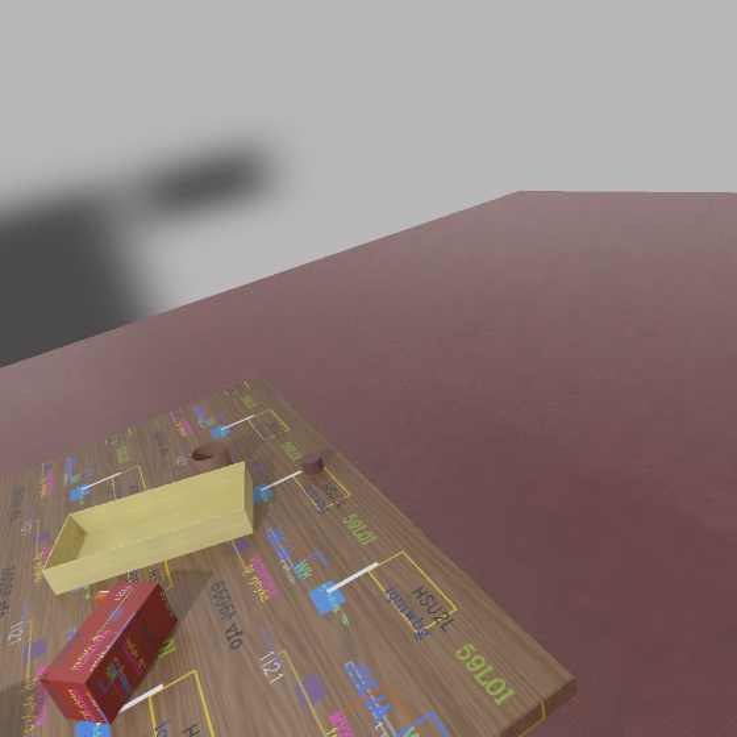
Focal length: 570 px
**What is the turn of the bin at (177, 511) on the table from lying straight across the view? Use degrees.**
about 11 deg

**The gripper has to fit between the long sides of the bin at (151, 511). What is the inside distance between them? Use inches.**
about 5 in

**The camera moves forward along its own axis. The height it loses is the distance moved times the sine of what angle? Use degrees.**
about 24 deg

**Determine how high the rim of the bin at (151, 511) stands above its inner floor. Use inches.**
about 2 in

